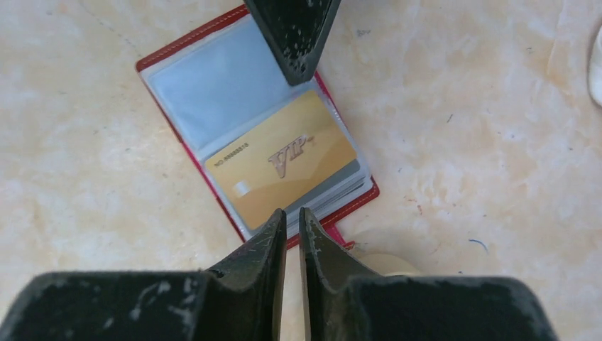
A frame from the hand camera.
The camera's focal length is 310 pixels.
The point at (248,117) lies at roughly 201 mm from the camera.
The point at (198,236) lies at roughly 215 mm from the camera.
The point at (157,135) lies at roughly 204 mm from the camera.
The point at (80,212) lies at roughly 203 mm from the camera.
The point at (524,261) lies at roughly 253 mm from the camera.
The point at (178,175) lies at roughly 209 mm from the camera.
